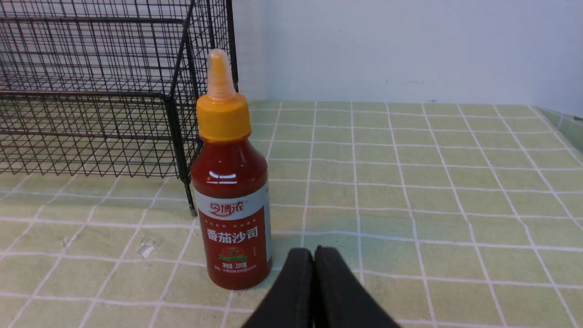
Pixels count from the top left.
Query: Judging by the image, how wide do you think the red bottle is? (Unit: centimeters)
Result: ~5.0 cm
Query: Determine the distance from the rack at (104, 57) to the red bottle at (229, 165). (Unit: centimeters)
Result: ~40.4 cm
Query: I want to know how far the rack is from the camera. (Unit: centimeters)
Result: ~56.6 cm
